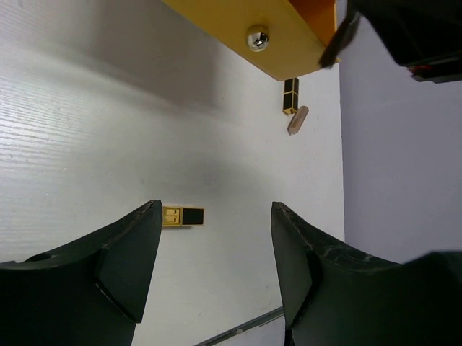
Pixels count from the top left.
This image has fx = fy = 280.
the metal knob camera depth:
0.253 metres
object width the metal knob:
0.020 metres
